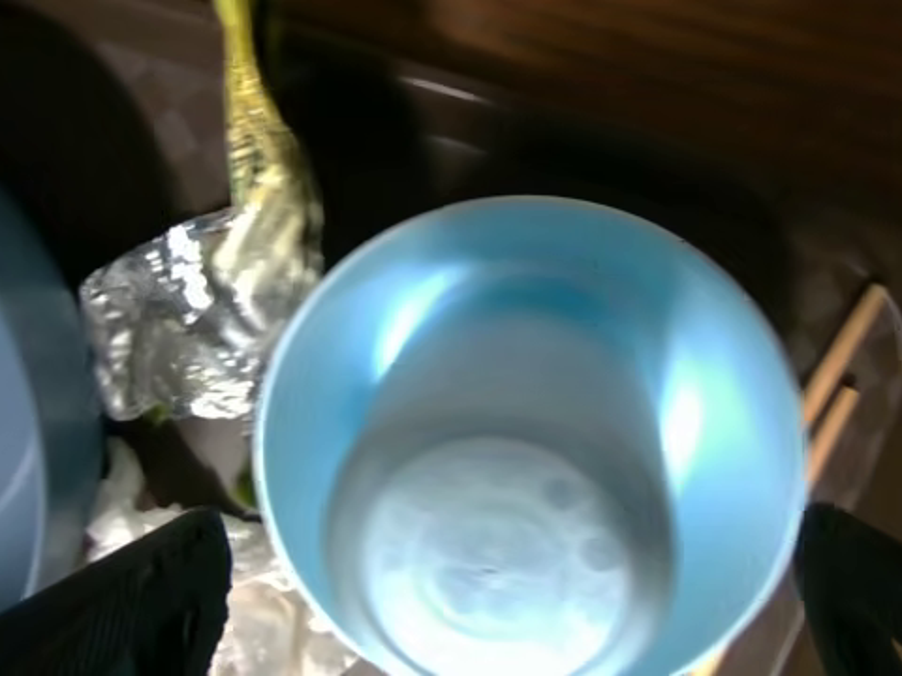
Moving the foil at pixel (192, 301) so it sits at the light-blue cup: farther from the camera, or closer to the camera?
closer
Determine whether the gripper fingers lie to the left or right of the foil in image coordinates.
right
As seen in the frame, should the light-blue cup be carried up or down to reach the foil?
up
To reach the light-blue cup, does the foil need to go left or right, judging by the image?
right
